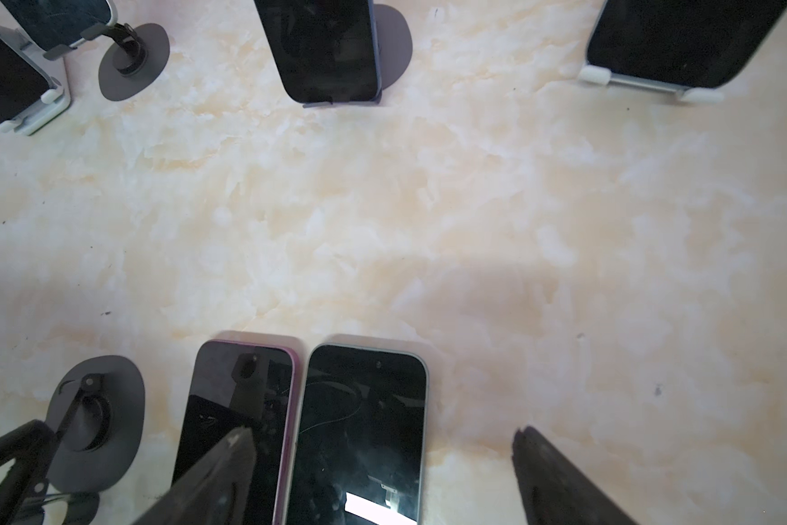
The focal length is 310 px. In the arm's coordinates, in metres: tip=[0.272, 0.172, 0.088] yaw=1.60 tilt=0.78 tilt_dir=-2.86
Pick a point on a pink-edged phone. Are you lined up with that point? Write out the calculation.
Pink-edged phone: at (240, 400)
Going straight down, the gripper lands at: (409, 413)
Offset right in the picture ≈ -0.102 m
Offset up in the picture ≈ 0.004 m
Picture right, in the arm's axes = (cos(yaw), sin(yaw)) = (cos(1.60), sin(1.60)) = (-0.029, 1.000)
Picture up, in the arm's axes = (-sin(yaw), cos(yaw)) = (-1.000, -0.029)
Move = offset right × picture right + offset up × picture up = -0.102 × (-0.029, 1.000) + 0.004 × (-1.000, -0.029) = (-0.001, -0.102) m
Target = tip + move = (0.272, 0.172) + (-0.001, -0.102) = (0.271, 0.070) m
Length of the move = √((-0.001)² + (-0.102)²) = 0.102 m
Lined up (within 0.02 m)? 0.102 ≥ 0.02, so no
